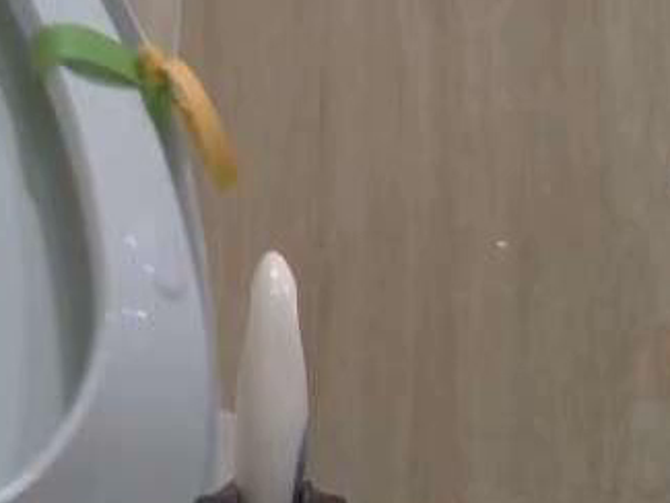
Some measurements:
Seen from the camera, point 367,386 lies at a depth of 755 mm.
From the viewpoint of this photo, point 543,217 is 689 mm away.
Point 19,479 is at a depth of 338 mm.
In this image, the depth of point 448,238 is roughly 738 mm.
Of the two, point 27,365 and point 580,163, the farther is point 580,163.
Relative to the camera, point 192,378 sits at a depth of 438 mm.
